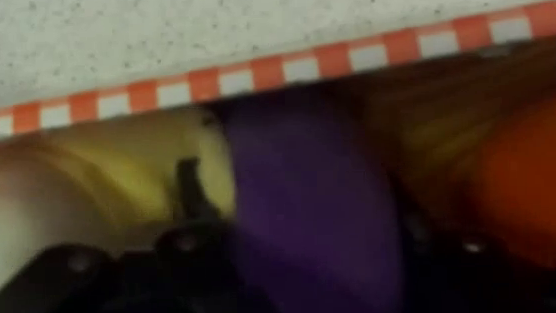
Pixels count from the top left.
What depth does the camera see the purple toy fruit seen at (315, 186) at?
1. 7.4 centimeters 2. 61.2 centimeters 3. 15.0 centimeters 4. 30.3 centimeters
3
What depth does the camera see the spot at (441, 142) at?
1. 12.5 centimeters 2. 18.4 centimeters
2
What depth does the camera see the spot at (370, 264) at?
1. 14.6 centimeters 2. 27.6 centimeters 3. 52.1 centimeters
1
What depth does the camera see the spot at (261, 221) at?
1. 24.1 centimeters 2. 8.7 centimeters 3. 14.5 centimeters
3
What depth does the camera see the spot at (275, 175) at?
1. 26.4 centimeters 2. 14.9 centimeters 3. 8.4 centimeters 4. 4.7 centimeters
2
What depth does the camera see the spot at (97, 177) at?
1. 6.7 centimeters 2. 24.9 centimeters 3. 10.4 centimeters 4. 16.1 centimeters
4
